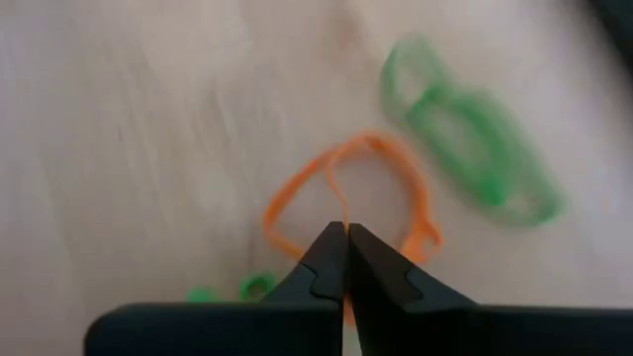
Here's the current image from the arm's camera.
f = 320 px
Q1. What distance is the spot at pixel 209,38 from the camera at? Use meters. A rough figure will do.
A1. ~0.14 m

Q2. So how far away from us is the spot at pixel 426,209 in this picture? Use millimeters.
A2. ~133 mm

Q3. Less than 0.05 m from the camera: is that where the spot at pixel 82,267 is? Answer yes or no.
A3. No

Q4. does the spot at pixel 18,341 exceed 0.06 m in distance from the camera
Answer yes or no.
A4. Yes

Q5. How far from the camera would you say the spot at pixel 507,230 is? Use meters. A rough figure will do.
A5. ~0.14 m

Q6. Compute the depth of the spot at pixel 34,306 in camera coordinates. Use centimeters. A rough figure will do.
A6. ~11 cm

